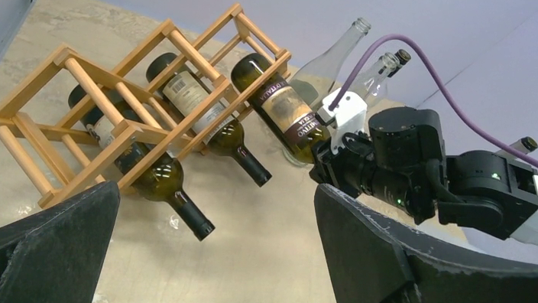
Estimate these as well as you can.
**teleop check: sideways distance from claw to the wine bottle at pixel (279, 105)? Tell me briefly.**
8.3 centimeters right.

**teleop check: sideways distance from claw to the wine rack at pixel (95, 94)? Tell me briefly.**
13.4 centimeters left.

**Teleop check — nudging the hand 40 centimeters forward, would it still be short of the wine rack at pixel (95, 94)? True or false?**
false

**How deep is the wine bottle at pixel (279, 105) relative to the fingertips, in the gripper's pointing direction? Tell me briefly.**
About 31.0 centimeters.

